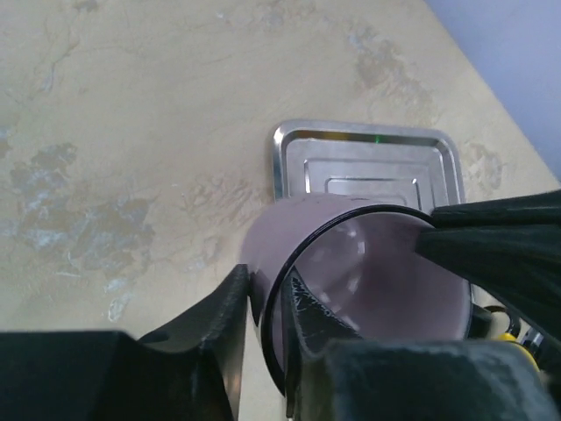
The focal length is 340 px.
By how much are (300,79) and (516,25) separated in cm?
31.7

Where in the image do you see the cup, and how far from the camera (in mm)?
[368, 272], 193 mm

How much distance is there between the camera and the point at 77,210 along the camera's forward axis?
0.312 metres

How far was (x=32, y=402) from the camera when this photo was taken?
2.9 centimetres

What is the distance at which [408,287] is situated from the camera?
17.1 cm

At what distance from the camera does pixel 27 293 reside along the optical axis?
0.290 meters

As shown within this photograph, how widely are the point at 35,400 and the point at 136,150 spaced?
34.2 cm

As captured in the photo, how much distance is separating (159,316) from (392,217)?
0.836 ft

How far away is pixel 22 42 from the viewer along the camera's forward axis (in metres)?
0.320

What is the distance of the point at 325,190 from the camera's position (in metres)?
0.394

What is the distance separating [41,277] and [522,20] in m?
0.637

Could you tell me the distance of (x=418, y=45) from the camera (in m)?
0.479

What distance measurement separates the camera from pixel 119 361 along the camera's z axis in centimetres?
3.3

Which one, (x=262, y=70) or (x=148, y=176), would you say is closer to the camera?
(x=148, y=176)

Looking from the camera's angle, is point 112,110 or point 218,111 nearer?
point 112,110

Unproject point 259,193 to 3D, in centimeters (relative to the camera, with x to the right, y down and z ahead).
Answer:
(-2.7, -2.2, 37.0)

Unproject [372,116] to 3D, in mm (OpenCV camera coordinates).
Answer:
(112, -124, 433)

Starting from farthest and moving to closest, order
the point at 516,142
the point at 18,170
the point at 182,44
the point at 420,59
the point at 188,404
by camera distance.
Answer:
1. the point at 516,142
2. the point at 420,59
3. the point at 182,44
4. the point at 18,170
5. the point at 188,404
